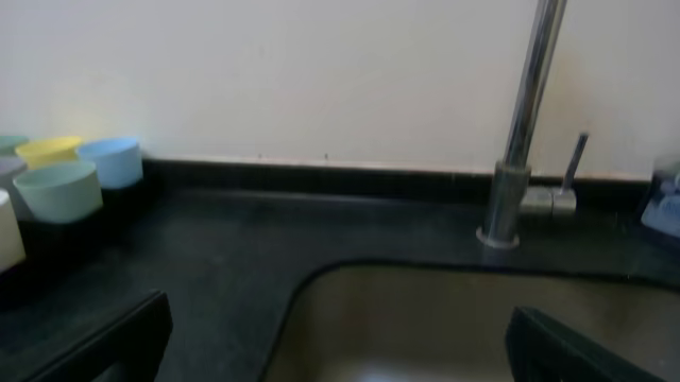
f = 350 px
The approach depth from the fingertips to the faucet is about 269 mm.
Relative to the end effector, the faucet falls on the right.
